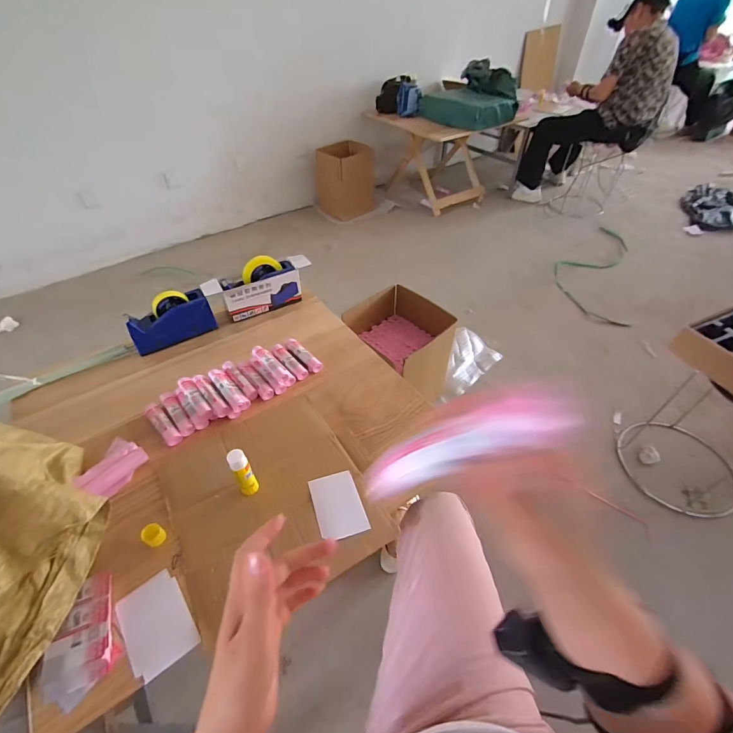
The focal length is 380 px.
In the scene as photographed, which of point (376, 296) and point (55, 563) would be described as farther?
point (376, 296)

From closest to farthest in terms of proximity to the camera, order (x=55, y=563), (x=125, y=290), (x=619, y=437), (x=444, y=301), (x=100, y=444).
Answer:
(x=55, y=563) → (x=100, y=444) → (x=619, y=437) → (x=444, y=301) → (x=125, y=290)

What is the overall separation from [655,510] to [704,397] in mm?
437

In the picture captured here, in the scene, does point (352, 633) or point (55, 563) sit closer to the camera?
point (55, 563)

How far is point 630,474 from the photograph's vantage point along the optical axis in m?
1.253

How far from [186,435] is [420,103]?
8.286ft

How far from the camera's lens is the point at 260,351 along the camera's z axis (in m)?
0.894

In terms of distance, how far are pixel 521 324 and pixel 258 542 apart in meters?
1.728

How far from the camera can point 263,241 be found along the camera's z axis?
2294 mm

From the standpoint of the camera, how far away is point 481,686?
0.446m

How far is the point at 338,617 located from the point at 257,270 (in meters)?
0.972

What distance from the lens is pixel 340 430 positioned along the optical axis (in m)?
0.789

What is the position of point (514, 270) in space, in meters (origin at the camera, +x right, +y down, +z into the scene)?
(0.842, -0.537, 2.192)

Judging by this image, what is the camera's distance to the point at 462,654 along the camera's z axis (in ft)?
1.580

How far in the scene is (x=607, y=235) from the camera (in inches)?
96.42

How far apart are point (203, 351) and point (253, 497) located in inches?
19.18

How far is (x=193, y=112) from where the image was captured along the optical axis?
83.02 inches

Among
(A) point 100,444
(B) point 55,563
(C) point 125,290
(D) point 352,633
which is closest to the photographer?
(B) point 55,563

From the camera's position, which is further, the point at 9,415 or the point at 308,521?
the point at 9,415

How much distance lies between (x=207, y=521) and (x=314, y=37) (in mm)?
2594

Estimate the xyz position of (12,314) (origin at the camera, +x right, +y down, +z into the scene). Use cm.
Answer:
(-178.8, -25.9, 186.7)

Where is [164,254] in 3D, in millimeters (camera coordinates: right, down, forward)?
(-1251, -688, 2328)

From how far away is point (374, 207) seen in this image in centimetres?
268.1
